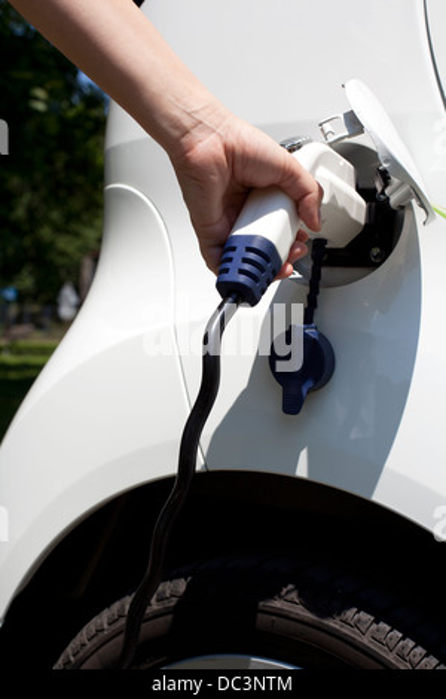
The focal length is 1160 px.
In the real world, how wide is the blue plug grip? (Unit: centimeters) No need to be exact. Digits only. 6
If I'm looking through this camera, how far away is the blue plug grip? (Unit: centimeters) No need to be exact. Digits only. 101
